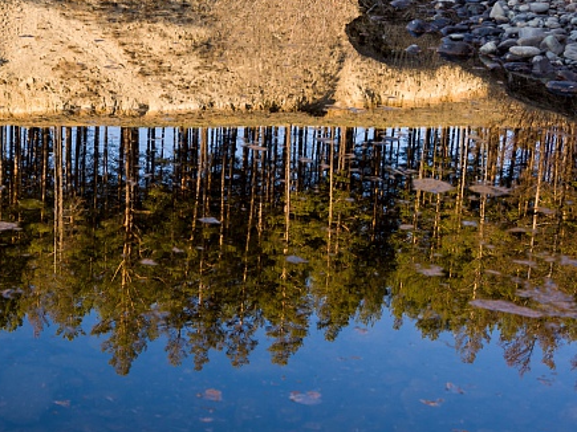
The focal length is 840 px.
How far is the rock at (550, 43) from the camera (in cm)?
1170.3
